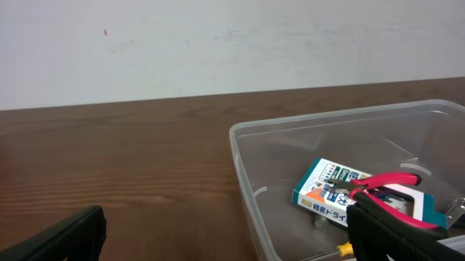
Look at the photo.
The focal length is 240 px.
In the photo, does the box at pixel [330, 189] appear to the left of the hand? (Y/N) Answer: N
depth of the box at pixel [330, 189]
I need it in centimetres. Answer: Roughly 27.4 cm from the viewpoint.
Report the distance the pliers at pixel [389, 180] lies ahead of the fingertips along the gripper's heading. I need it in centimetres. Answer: The pliers at pixel [389, 180]: 15.0 cm.
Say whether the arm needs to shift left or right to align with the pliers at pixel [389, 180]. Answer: From what I can see, right.
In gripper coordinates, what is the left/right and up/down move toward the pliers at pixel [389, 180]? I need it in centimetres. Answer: Go 18.2 cm to the right and 10.0 cm down.
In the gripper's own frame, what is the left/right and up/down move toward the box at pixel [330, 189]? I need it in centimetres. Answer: To center the box at pixel [330, 189] on the tool axis, the gripper moves 11.3 cm to the right and 11.0 cm down.
